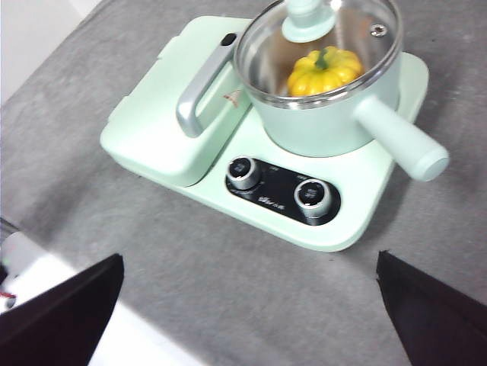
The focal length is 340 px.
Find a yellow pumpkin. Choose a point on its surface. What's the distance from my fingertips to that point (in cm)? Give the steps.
Where the fingertips would meet: pixel (252, 264), depth ≈ 12.3 cm
Yellow pumpkin: pixel (325, 72), depth ≈ 35.3 cm
Forward = object depth − fingertip depth = 35.3 − 12.3 = 23.0 cm
Right of the fingertips ≈ 7.7 cm
Down from the fingertips ≈ -14.2 cm
Total distance = √(forward² + right² + down²) = √(23.0² + 7.7² + (-14.2)²) = 28.1 cm
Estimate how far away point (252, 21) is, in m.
0.363
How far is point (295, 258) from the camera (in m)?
0.375
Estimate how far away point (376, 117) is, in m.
0.296
